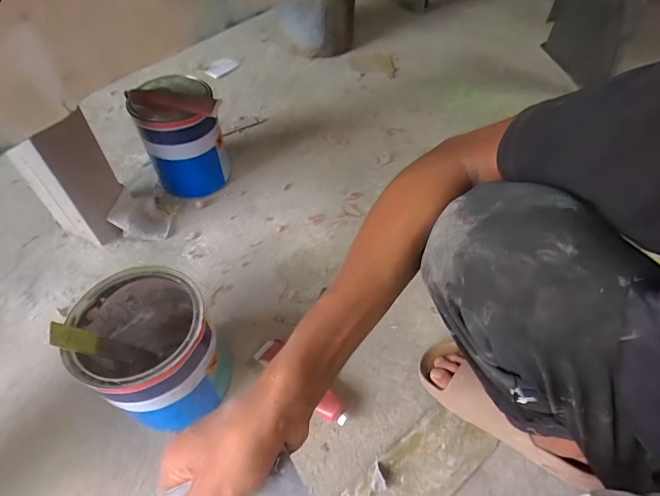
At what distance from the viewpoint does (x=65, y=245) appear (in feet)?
2.60

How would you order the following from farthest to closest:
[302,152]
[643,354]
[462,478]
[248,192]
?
[302,152]
[248,192]
[462,478]
[643,354]

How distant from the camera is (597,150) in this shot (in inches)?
9.26

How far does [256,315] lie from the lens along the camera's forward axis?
700 mm

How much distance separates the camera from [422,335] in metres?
0.68

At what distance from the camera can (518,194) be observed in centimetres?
25.0

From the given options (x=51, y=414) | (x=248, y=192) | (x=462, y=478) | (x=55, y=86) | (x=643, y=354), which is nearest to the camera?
(x=643, y=354)

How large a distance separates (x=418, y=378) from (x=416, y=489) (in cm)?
16.0

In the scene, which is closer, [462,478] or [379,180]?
[462,478]

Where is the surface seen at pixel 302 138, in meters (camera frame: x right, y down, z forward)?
(-0.074, -0.296, 1.032)

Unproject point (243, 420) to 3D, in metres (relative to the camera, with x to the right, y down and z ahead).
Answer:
(-0.054, 0.106, 0.235)

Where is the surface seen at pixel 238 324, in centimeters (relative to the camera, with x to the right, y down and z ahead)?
(-16.4, 13.7, 68.0)

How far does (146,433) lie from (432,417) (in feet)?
1.42

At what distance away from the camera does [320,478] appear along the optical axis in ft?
1.79

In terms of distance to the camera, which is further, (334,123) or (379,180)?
(334,123)

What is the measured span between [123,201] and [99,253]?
11.6cm

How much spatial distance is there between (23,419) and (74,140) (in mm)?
454

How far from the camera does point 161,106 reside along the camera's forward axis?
0.72 metres

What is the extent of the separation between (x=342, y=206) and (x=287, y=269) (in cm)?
20.6

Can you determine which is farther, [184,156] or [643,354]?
[184,156]

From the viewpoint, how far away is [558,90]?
1290 millimetres

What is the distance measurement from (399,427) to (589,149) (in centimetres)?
48.9

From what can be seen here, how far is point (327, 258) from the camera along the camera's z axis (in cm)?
78.1
